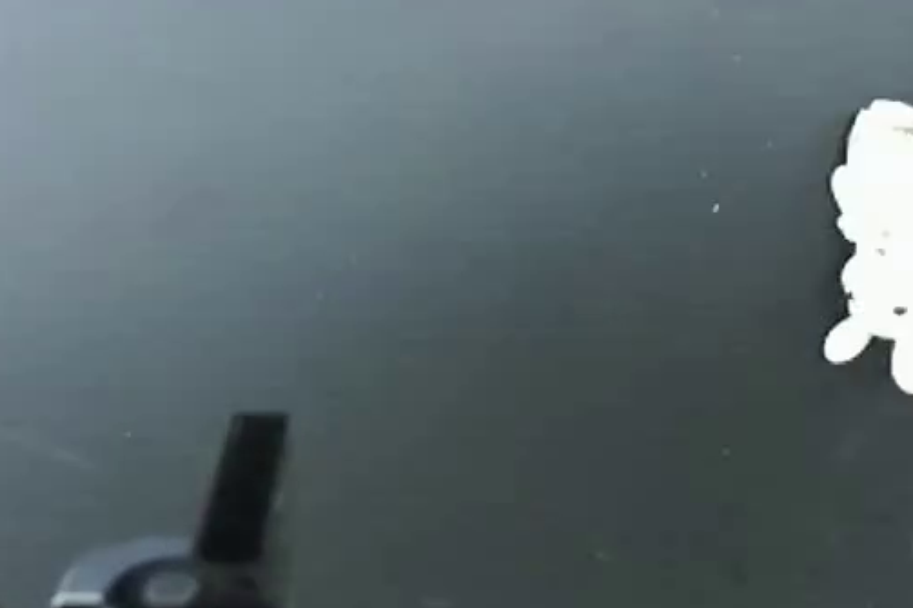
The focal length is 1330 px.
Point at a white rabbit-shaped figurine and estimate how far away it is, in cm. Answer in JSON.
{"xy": [912, 166], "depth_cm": 43.6}
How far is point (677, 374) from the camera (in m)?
0.490
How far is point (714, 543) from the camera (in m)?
0.514
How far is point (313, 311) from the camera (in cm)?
49.3
